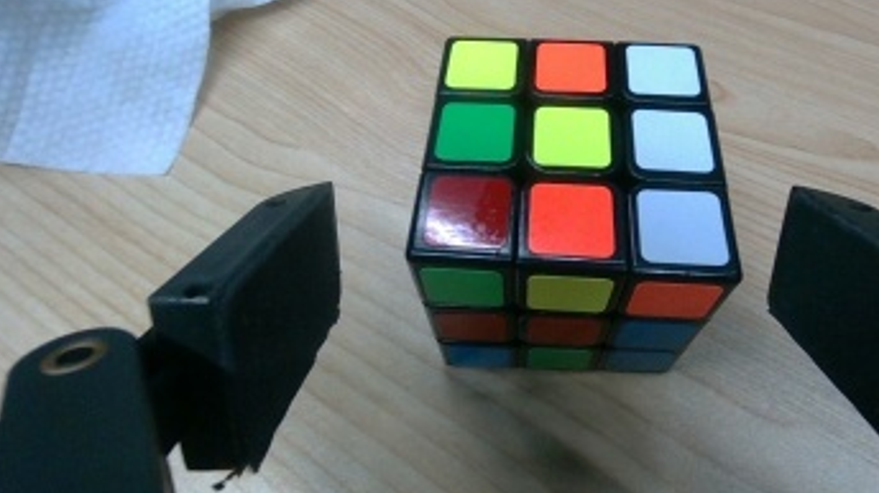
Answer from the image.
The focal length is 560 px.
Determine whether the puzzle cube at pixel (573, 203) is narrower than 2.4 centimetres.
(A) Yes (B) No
(B)
